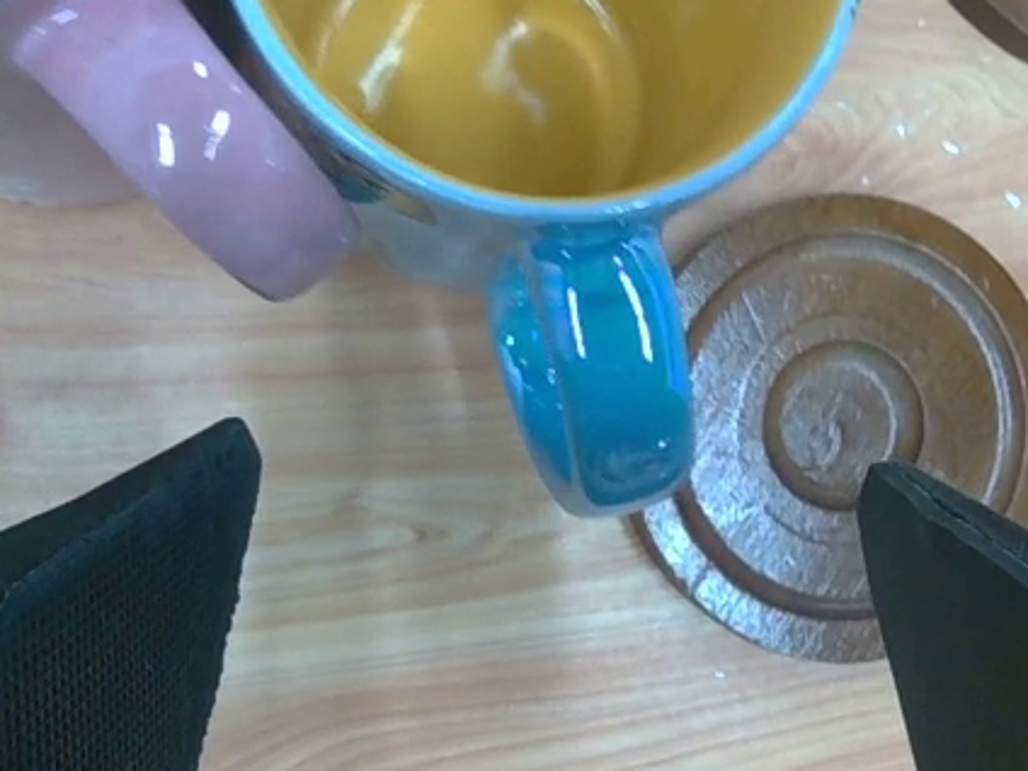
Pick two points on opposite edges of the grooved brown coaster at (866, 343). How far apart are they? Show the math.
True size ≈ 10.9 cm
Edge pixels: (815, 657), (899, 204)
Size in the image = √((899 − 815)² + (657 − 204)²) = 461 px
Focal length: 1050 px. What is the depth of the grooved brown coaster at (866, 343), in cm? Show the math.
Depth = focal length × true size ÷ size in the image = 1050 × 10.9 ÷ 461 = 24.8 cm
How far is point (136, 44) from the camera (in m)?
0.125
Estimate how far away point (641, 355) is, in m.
0.132
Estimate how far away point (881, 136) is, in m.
0.259
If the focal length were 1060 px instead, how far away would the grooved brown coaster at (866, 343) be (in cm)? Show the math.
Depth = focal length × true size ÷ size in the image = 1060 × 10.9 ÷ 461 = 25.1 cm
